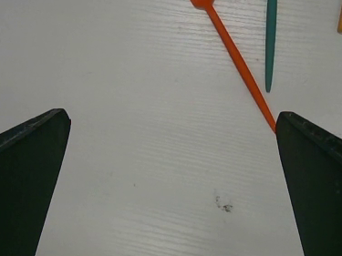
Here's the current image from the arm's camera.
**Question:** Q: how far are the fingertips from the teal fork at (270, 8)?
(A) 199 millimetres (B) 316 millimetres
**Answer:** (A)

